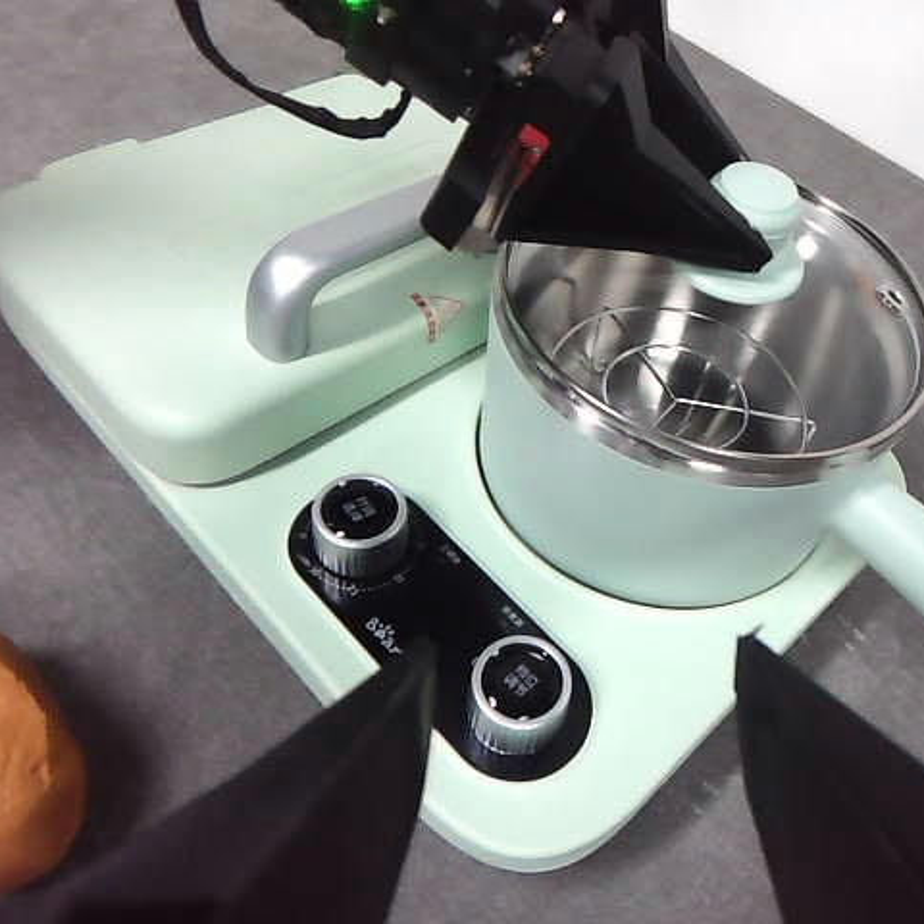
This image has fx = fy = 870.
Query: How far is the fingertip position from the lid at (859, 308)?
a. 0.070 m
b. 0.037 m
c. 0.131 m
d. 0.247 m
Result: d
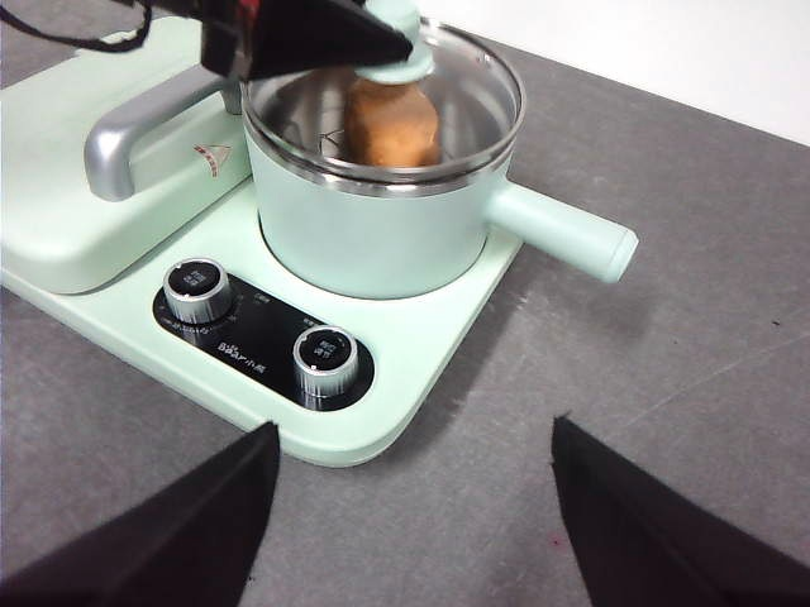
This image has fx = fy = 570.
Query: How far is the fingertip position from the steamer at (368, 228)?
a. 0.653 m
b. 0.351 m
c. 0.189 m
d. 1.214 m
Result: c
